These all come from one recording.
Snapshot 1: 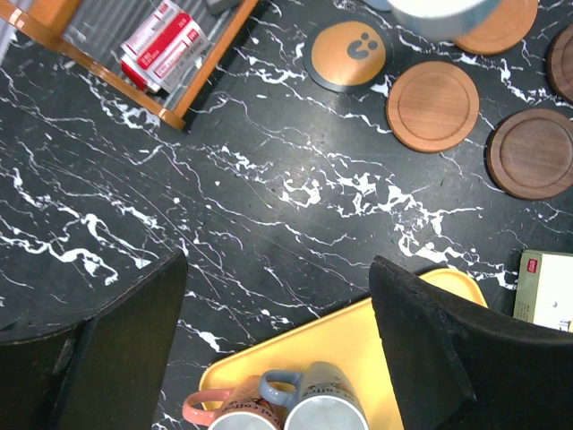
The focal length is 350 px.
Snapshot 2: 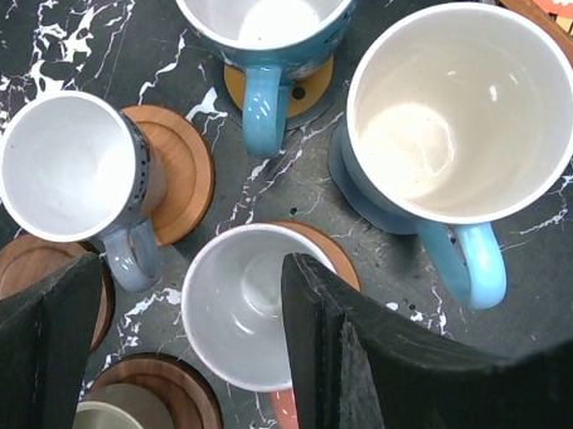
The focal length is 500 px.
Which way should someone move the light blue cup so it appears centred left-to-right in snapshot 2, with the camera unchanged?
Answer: left
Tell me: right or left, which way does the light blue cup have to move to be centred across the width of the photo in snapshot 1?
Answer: left
